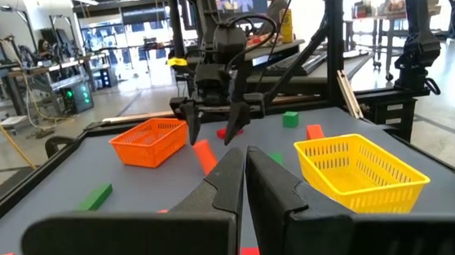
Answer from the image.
### Once the photo is flipped top to bottom, which side of the frame holds the green block at (97,196), right or left?
left

### If the right side of the image is trimmed away right up to the gripper, is the green block at (97,196) removed?
no

